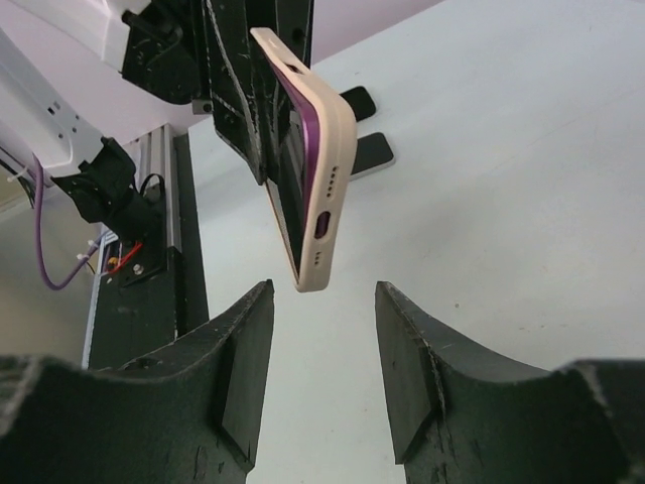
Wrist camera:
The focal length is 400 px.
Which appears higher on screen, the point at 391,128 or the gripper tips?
the point at 391,128

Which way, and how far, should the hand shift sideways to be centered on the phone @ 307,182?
left by 0.5 cm

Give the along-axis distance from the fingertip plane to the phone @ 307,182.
1.4 cm

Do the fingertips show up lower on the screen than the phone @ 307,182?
yes

